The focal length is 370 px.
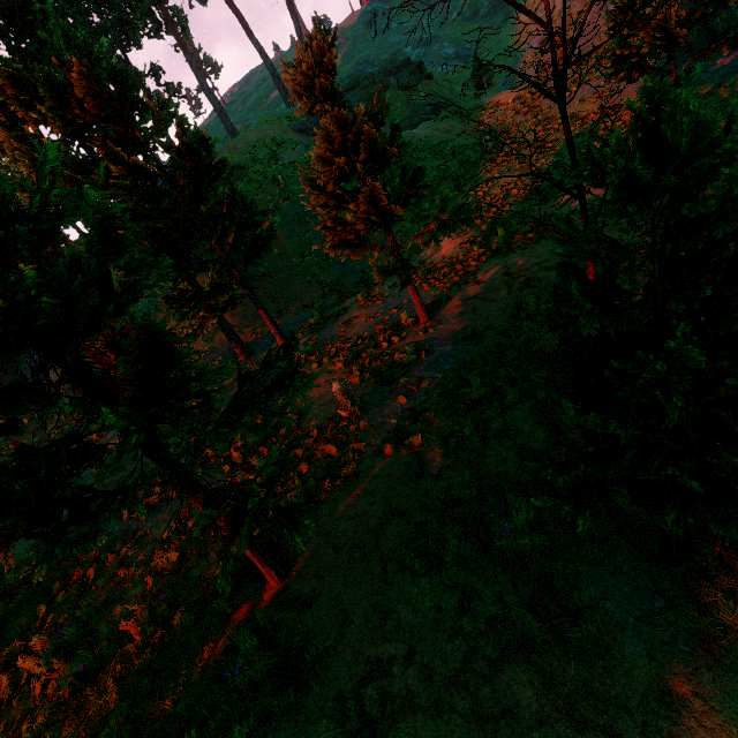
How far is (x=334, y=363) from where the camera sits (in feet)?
32.7

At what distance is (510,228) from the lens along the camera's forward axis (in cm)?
1262

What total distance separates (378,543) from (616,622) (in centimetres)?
246

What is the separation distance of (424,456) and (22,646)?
632cm

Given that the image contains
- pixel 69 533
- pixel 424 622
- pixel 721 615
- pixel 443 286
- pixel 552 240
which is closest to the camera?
pixel 552 240

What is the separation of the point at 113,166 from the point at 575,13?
26.2 m

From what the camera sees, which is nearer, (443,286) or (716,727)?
(716,727)

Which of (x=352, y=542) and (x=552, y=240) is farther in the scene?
(x=352, y=542)

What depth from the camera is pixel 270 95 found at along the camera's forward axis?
176 feet

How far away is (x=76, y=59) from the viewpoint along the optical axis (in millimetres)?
8562

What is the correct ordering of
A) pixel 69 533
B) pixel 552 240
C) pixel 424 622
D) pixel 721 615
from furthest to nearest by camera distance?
pixel 69 533
pixel 424 622
pixel 721 615
pixel 552 240

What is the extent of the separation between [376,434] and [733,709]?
464cm

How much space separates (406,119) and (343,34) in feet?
119

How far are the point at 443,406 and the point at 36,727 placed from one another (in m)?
6.63

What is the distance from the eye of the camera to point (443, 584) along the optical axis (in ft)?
12.8

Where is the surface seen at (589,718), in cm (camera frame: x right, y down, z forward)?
(165, 261, 275)

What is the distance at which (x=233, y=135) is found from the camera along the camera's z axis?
3319cm

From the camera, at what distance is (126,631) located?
16.2ft

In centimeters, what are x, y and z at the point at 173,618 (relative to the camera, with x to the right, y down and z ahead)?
(-260, 332, 491)

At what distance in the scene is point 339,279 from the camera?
1747 centimetres

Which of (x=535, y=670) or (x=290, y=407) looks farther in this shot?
(x=290, y=407)

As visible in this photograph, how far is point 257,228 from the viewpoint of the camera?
10.1 metres

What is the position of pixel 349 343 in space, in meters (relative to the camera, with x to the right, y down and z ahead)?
(-0.54, -0.74, 10.53)
